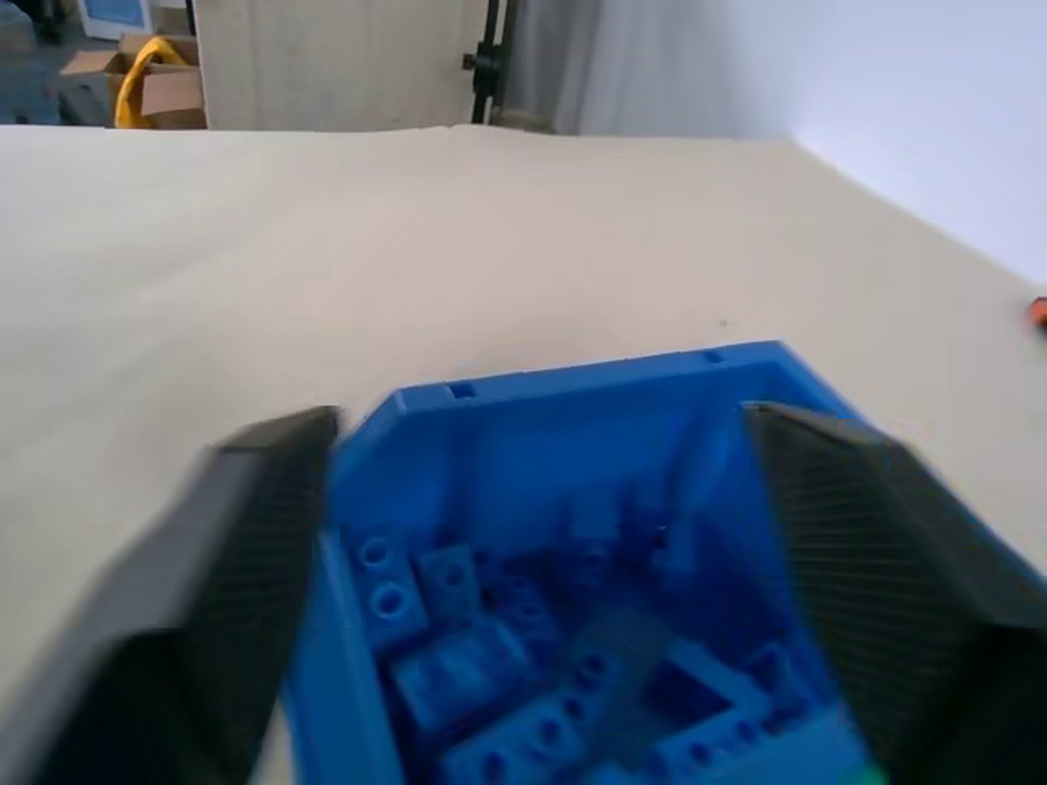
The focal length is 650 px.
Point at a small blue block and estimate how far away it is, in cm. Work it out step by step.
Location: (395, 612)
Endpoints: (367, 538), (401, 641)
Size in the image = sqrt((401 - 367)**2 + (641 - 538)**2) = 108 px
Actual size ~ 3.0 cm
Distance = focal length * actual size / size in the image = 650 * 3.0 / 108 = 18.1 cm
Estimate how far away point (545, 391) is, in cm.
19.5
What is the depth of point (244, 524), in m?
0.067
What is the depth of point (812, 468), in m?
0.083
